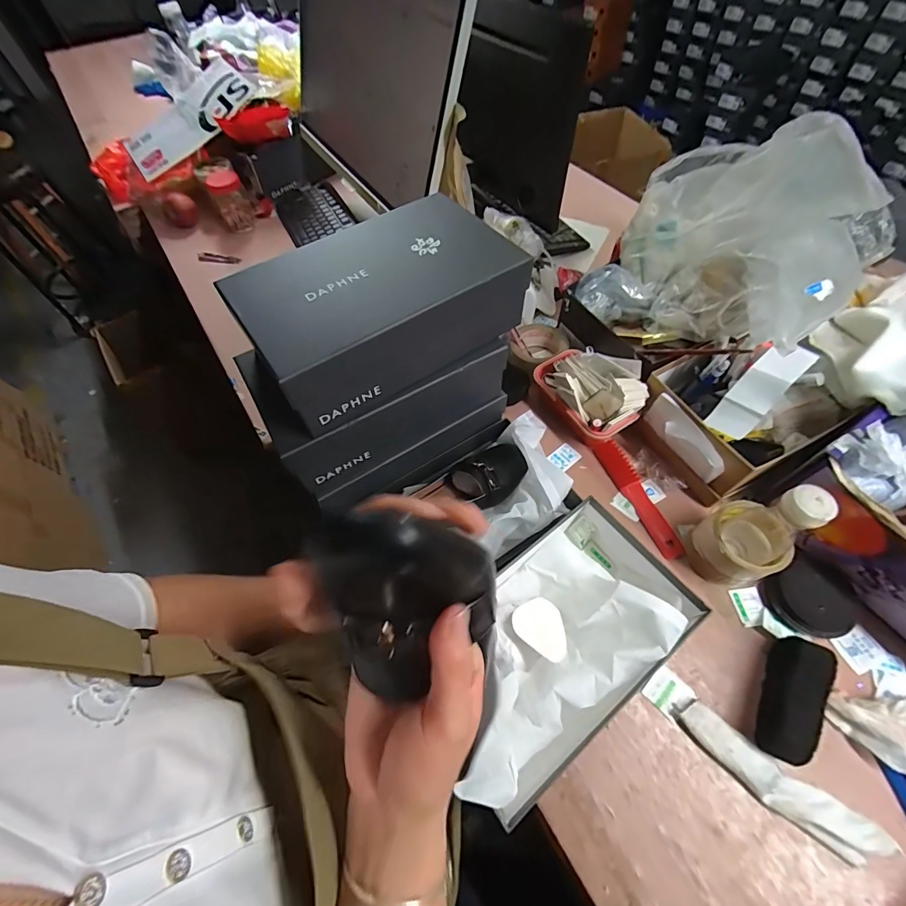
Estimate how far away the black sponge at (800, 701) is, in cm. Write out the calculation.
Edges: (807, 640), (777, 759)
Physical size across the line of sight: about 13.4 cm
Size in the image = sqrt((807 - 777)^2 + (759 - 640)^2) = 123 px
Focal length: about 410 px
Depth = focal length * physical size / size in the image = 410 * 13.4 / 123 = 44.7 cm
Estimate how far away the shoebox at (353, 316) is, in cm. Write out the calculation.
Edges: (278, 386), (529, 256)
Physical size across the line of sight: about 32.6 cm
Size in the image = sqrt((529 - 278)^2 + (386 - 256)^2) = 283 px
Depth = focal length * physical size / size in the image = 410 * 32.6 / 283 = 47.2 cm
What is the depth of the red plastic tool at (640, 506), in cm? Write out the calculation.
Edges: (597, 439), (678, 558)
Physical size across the line of sight: about 21.2 cm
Size in the image = sqrt((678 - 597)^2 + (558 - 439)^2) = 144 px
Depth = focal length * physical size / size in the image = 410 * 21.2 / 144 = 60.4 cm
